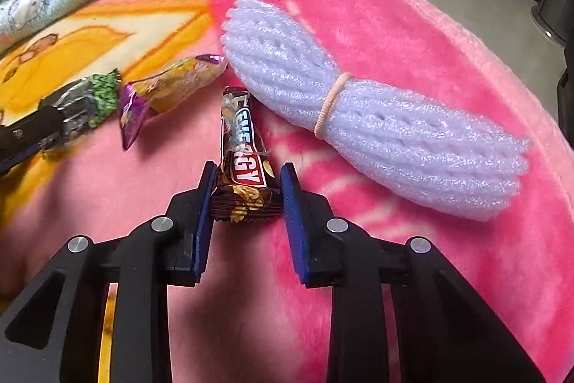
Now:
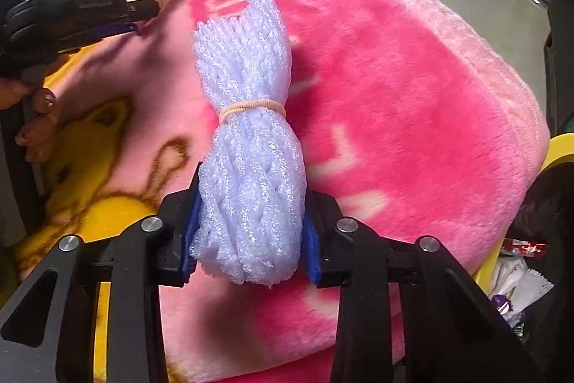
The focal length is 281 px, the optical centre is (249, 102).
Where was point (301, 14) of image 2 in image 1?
hidden
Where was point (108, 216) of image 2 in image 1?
out of view
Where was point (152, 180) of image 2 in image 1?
out of view
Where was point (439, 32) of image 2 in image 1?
[568, 200]
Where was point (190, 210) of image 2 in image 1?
on the gripper
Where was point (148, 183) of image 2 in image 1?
out of view
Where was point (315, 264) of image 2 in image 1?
on the gripper
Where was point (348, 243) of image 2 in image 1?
on the gripper
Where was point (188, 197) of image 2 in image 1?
on the gripper
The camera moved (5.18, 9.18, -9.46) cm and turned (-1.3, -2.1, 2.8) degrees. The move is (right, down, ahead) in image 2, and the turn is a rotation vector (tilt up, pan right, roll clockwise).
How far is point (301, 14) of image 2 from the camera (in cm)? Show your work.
Match in image 1: hidden, so can't triangulate
Depth ≈ 20.1 cm
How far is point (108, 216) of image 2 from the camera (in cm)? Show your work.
Match in image 1: out of view, so can't triangulate
Depth ≈ 13.1 cm
